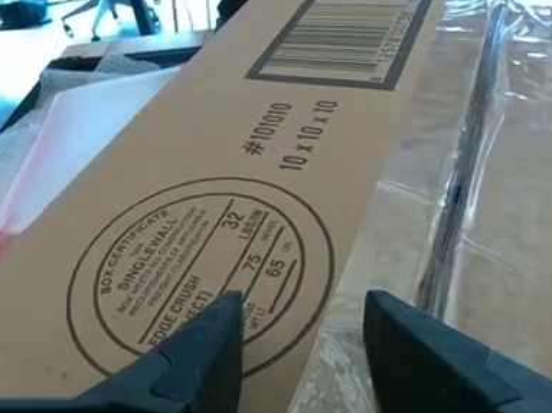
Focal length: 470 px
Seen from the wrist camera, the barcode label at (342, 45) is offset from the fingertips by 3.1 cm to the right.
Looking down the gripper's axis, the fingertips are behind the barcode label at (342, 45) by 14.6 cm.
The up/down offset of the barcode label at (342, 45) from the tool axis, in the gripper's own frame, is 6.6 cm up.
